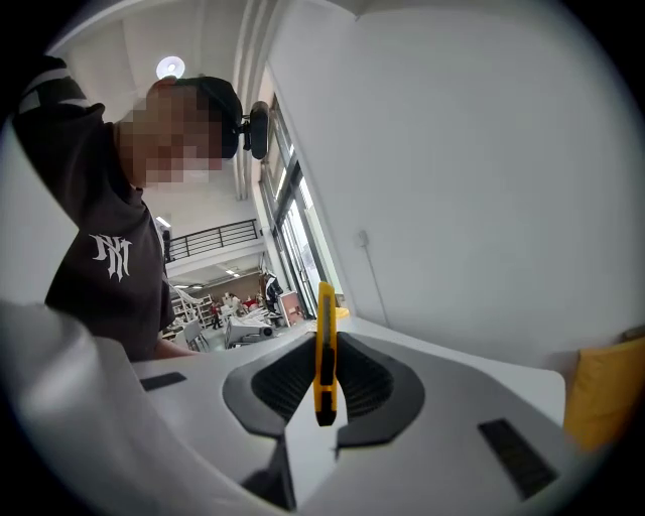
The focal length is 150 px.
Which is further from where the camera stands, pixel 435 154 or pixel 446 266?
pixel 446 266

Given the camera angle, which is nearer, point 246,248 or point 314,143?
point 314,143

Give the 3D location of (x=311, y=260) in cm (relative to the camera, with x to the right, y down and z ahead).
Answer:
(-22.3, 7.2, 244.0)

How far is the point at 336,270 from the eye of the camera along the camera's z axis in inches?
44.90

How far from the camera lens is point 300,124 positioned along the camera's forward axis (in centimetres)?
108.4

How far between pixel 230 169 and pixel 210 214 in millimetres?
2079

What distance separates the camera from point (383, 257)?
29.66 inches

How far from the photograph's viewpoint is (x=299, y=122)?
3.562 ft

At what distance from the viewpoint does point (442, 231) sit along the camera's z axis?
0.46 metres

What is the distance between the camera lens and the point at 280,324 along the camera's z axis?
12.583ft

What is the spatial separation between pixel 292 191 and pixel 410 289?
2185mm

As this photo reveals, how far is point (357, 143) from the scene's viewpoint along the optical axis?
679mm

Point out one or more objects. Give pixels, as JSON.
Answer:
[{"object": "utility knife", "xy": [325, 349]}]

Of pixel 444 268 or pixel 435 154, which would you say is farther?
pixel 444 268

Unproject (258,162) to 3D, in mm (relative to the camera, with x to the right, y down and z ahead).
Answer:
(-1993, -2771, 3877)

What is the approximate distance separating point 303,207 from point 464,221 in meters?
2.05

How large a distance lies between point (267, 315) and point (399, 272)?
156.09 inches

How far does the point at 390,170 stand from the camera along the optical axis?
579 millimetres
